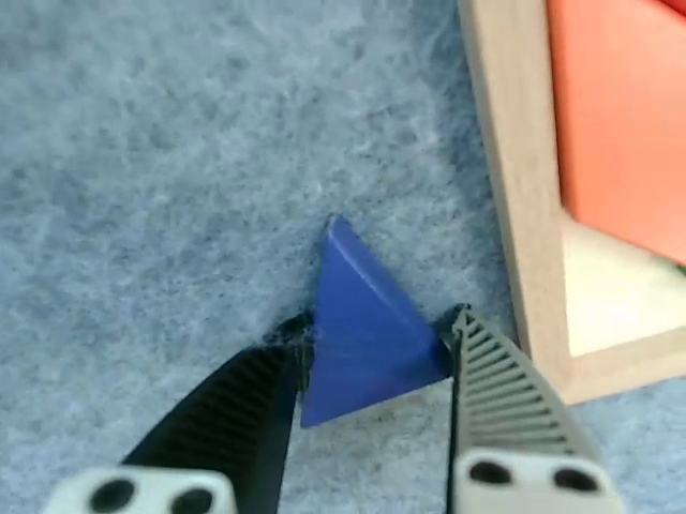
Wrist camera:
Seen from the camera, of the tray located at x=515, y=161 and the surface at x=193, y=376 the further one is the surface at x=193, y=376.
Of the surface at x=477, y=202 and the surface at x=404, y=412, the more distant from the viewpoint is the surface at x=404, y=412.
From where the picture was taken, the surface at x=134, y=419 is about 0.13 meters away.
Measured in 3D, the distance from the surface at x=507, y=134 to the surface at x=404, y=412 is 0.09 meters.
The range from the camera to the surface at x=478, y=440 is 0.08 meters.
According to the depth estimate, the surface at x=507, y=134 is 0.08 meters from the camera.
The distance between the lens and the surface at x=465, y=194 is 0.10 meters.
